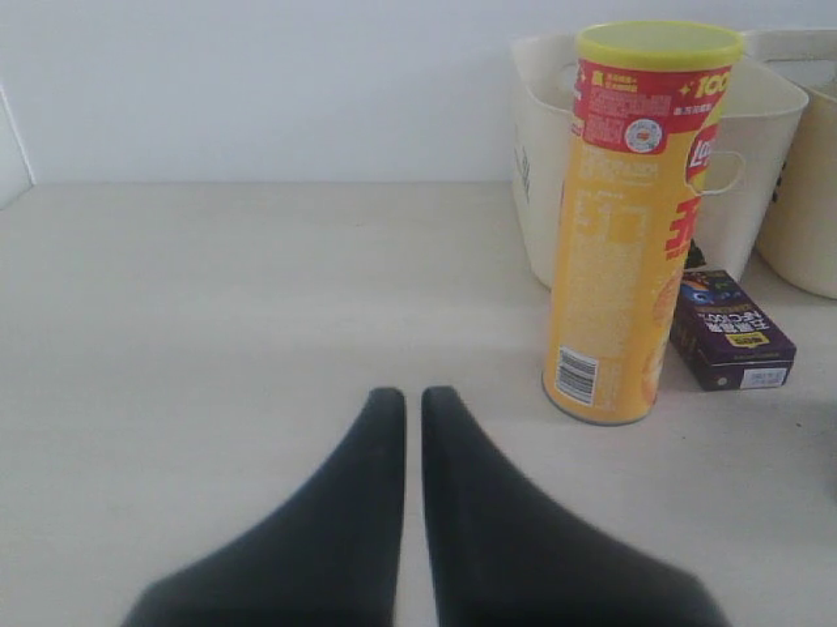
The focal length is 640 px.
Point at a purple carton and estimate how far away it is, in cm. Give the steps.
Location: (730, 345)
Edge pixels: (691, 369), (756, 307)
Size in the image = √((756 - 691)² + (369 - 307)²) = 90 px
True size ≈ 5.6 cm
Distance = focal length · true size / size in the image = 640 · 5.6 / 90 = 39.8 cm
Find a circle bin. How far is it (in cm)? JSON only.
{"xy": [798, 238], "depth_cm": 46.2}
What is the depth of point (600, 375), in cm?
34.9
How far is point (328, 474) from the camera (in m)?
0.084
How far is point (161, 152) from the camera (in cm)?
67.3
